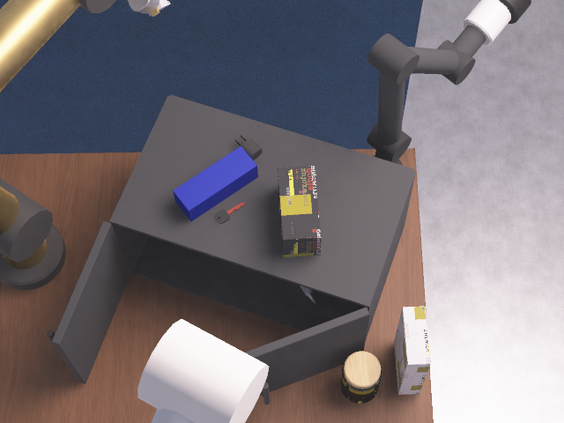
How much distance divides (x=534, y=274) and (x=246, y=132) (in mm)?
1384

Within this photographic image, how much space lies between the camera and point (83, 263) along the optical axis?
1.99m

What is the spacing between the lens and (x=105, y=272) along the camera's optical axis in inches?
71.61

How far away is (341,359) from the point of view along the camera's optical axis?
1864 millimetres

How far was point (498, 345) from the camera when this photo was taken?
287.0 centimetres

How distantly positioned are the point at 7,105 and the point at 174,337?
1459mm

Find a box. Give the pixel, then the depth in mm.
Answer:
(411, 350), 1722 mm

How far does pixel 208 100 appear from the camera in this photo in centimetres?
233.4

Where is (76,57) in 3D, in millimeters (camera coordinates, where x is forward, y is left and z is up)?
(2176, 419, 313)

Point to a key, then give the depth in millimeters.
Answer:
(226, 214), 1772 millimeters

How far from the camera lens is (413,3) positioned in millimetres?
2015

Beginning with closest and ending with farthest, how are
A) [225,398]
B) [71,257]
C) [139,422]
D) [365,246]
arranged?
[225,398]
[365,246]
[139,422]
[71,257]

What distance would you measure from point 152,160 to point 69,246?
0.985 feet

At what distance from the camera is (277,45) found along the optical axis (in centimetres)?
214.1

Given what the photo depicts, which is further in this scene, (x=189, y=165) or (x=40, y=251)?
(x=40, y=251)

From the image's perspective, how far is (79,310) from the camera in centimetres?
173.9

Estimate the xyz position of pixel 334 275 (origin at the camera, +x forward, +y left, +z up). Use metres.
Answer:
(1.727, -0.085, -0.103)

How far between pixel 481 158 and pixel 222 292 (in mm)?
1379

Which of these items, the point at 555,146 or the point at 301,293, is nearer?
the point at 301,293
